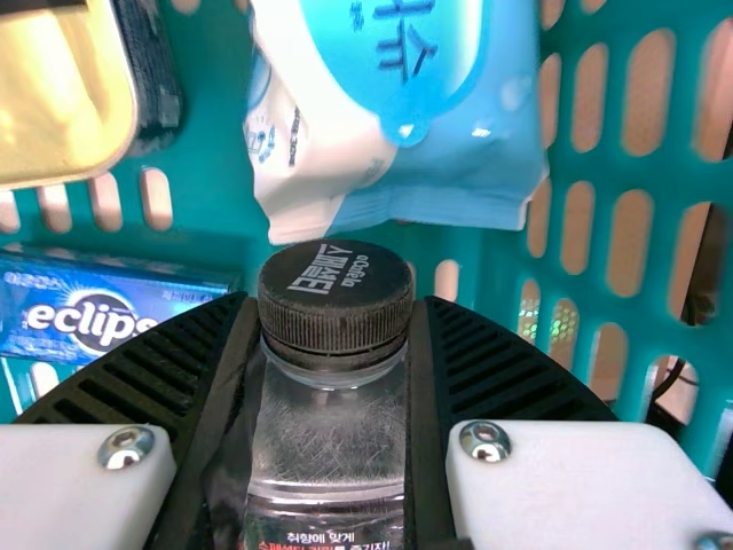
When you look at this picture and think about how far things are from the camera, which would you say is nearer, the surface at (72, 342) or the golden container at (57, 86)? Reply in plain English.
That's the golden container at (57, 86).
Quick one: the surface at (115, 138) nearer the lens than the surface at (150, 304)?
Yes
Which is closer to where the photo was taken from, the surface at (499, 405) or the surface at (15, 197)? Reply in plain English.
Should be the surface at (499, 405).
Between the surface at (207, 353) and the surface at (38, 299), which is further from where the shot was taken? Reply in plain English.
Looks like the surface at (38, 299).
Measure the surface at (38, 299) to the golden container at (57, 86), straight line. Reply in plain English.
roughly 7.8 centimetres
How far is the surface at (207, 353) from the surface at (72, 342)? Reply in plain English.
I get 8.4 centimetres.
